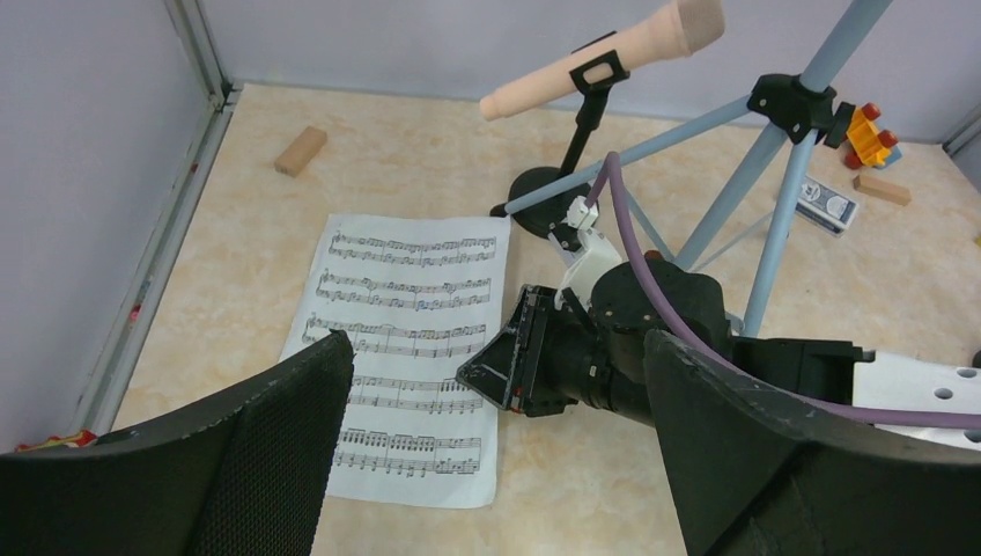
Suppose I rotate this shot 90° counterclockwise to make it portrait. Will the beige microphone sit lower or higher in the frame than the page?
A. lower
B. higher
B. higher
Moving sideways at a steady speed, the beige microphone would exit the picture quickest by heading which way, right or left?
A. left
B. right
B. right
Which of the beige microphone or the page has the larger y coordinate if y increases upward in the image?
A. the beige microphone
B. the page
A. the beige microphone
